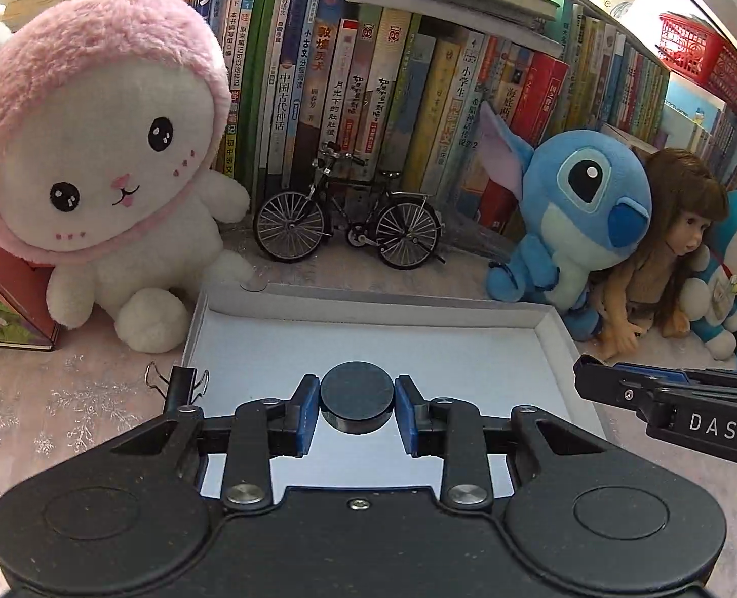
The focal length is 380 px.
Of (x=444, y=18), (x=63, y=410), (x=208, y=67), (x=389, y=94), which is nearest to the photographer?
(x=208, y=67)

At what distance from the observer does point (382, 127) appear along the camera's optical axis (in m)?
0.329

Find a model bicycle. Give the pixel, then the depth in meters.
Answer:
(346,222), 0.351 meters

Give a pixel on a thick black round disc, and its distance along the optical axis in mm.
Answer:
(356,396), 126 mm

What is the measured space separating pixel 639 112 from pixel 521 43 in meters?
0.237

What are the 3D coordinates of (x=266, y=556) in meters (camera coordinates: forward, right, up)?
(0.045, -0.015, -0.038)

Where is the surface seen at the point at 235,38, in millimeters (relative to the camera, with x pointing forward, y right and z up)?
(227, -101, 200)

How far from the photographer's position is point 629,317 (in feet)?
1.237

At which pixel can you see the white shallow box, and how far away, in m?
(462, 307), 0.305 m

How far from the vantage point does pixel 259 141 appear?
309 mm

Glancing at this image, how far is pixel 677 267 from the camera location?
348 mm

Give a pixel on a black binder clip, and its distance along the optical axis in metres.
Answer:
(178, 384), 0.193 metres

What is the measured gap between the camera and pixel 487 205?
39.3 cm

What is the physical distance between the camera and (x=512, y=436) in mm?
90

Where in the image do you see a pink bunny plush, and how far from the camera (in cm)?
[98, 176], 13.2 cm

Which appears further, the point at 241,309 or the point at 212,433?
the point at 241,309

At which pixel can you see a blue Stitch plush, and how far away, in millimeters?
[573,211], 267 millimeters

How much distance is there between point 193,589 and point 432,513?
40 mm

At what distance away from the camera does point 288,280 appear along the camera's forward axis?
12.82 inches

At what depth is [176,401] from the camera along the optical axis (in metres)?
0.187

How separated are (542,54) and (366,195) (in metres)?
0.225

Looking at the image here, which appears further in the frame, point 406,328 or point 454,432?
point 406,328

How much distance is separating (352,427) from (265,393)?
5.29 inches
